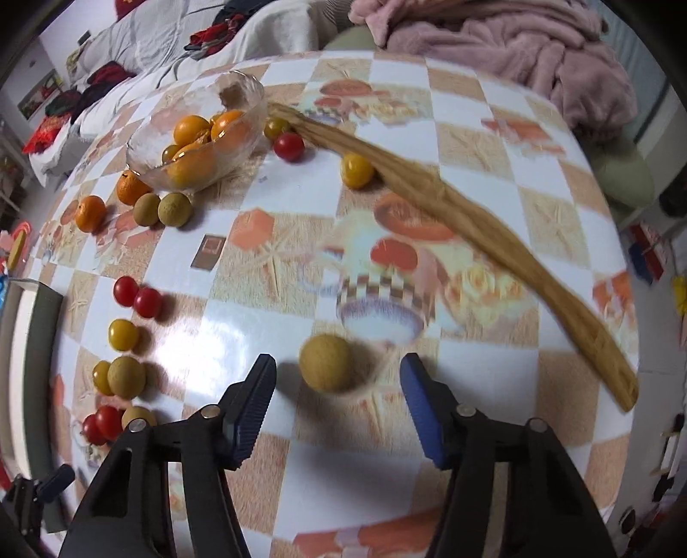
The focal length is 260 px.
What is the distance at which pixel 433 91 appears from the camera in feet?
0.668

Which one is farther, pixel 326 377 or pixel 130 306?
pixel 130 306

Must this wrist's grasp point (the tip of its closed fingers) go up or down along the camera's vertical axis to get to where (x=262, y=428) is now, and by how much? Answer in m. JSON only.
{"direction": "down", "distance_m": 0.033}

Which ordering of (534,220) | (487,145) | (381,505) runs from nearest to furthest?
(381,505) → (534,220) → (487,145)

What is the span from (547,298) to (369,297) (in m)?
0.111

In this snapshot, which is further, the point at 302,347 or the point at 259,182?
the point at 259,182

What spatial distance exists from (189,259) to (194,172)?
2.35 inches

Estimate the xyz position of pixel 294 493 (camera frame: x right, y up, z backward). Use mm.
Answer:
(-22, -102, -106)

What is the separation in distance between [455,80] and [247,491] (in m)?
0.416

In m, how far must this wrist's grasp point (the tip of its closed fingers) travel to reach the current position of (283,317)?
0.039

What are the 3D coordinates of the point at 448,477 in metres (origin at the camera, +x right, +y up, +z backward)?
(0.057, -0.095, -0.103)

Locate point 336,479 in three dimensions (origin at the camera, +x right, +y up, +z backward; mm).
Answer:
(0, -93, -108)

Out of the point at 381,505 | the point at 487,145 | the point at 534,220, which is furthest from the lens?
the point at 487,145

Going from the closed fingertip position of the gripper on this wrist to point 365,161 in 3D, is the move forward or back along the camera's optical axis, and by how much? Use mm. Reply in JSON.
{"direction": "forward", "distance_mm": 19}

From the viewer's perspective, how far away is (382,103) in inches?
7.86

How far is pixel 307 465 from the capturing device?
11.1 centimetres

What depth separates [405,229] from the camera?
0.151m

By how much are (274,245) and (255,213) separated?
3.0 cm

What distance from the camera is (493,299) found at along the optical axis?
133 millimetres

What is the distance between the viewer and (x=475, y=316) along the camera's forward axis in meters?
0.131

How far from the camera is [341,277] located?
0.144m

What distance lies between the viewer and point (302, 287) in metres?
0.143

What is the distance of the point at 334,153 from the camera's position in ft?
0.586

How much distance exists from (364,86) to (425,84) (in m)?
0.069

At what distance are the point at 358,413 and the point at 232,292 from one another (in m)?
0.096

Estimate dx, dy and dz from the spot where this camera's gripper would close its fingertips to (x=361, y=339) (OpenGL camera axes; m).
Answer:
(0.011, 0.013, -0.002)

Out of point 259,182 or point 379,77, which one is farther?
point 379,77
